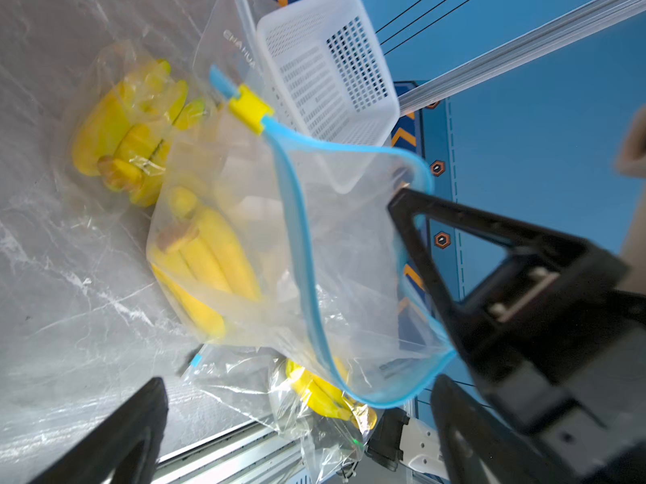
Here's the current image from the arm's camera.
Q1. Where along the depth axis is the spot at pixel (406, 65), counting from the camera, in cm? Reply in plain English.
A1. Seen from the camera, the spot at pixel (406, 65) lies at a depth of 76 centimetres.

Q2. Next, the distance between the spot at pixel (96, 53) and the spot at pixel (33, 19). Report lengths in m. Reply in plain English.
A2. The straight-line distance between the spot at pixel (96, 53) and the spot at pixel (33, 19) is 0.05 metres.

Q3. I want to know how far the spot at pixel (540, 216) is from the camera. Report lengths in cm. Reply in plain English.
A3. Along the camera's viewing axis, the spot at pixel (540, 216) is 66 centimetres out.

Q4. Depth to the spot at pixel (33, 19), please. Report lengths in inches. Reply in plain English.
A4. Looking through the camera, the spot at pixel (33, 19) is about 10 inches away.

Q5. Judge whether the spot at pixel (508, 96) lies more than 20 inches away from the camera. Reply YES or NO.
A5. YES.

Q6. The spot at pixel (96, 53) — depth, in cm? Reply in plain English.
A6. The depth of the spot at pixel (96, 53) is 29 centimetres.

